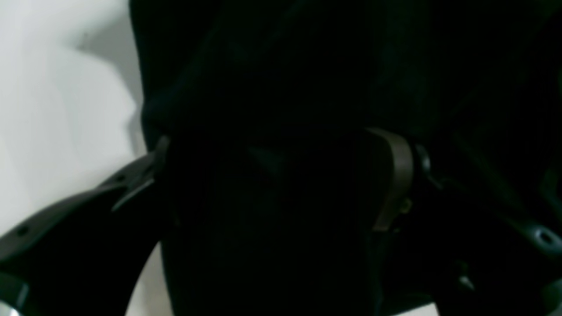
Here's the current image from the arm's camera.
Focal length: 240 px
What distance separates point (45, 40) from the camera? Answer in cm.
Somewhere near 12.4 centimetres.
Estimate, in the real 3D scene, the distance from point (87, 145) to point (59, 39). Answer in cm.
Looks like 5.9 centimetres.
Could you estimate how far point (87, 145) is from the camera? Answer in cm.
Estimated at 12.6 centimetres.
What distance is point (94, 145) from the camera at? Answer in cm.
That's 12.6 centimetres.
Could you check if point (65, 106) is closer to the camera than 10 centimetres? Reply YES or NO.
NO
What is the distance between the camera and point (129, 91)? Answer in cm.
It's 12.8 centimetres away.
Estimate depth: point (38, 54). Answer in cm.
Looks like 12.4 centimetres.
